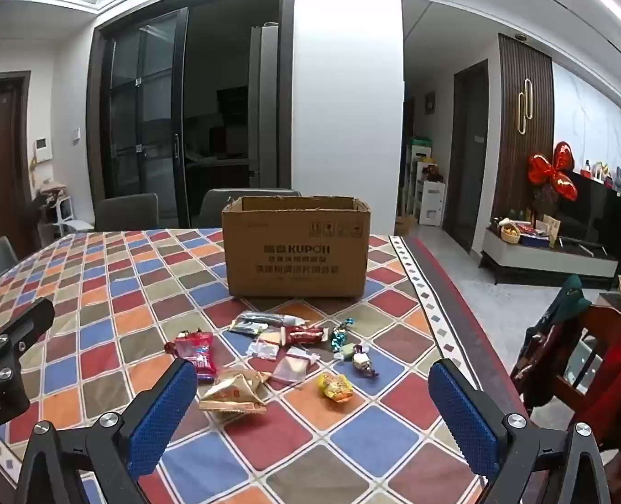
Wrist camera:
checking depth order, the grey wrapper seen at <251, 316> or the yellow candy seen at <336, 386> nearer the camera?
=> Looks like the yellow candy.
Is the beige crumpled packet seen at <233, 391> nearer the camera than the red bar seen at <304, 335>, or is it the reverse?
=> That would be the beige crumpled packet.
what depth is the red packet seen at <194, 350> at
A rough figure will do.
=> Estimated at 0.32 m.
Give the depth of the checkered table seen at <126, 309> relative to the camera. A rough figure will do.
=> Depth: 0.43 m.
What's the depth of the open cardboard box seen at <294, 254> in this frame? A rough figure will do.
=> 0.44 m, roughly.
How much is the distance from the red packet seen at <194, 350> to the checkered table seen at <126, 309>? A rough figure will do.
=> 0.22 m
